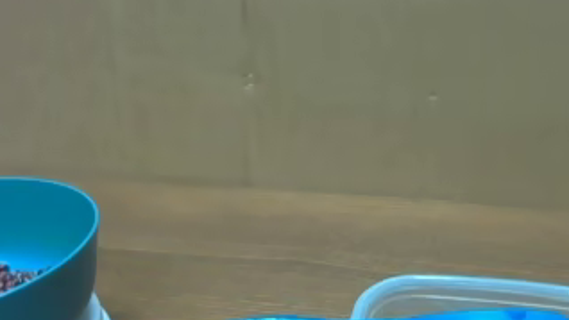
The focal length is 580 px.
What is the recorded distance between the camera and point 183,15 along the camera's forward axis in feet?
2.042

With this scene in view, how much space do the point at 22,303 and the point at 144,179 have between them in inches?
16.15

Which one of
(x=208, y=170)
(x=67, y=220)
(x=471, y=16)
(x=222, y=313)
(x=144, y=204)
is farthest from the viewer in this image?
(x=208, y=170)

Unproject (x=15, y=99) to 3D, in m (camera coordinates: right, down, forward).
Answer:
(-0.302, -0.067, 0.701)

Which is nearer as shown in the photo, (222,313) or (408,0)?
(222,313)

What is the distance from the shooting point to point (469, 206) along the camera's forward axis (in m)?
0.611

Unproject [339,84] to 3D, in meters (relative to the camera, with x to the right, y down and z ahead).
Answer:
(0.058, -0.077, 0.607)

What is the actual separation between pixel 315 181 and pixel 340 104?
0.304 feet

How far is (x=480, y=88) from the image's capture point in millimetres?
574

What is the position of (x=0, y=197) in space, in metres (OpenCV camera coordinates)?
(-0.190, 0.027, 0.414)

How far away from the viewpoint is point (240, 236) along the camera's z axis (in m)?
0.556

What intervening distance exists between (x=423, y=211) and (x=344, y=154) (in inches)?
4.15

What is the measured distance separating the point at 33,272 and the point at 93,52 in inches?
12.55

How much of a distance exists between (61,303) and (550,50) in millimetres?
477

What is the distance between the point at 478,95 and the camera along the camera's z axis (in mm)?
576

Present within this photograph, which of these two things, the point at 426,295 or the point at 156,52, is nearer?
the point at 426,295

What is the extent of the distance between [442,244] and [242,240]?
189mm

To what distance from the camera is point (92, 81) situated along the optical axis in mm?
671

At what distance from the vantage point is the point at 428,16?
1.851 feet

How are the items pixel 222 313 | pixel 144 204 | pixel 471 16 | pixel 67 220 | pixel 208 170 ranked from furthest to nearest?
1. pixel 208 170
2. pixel 144 204
3. pixel 471 16
4. pixel 222 313
5. pixel 67 220

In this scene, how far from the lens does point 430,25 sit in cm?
56.7

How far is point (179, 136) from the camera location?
0.669 metres

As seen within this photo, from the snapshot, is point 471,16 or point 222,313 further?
point 471,16
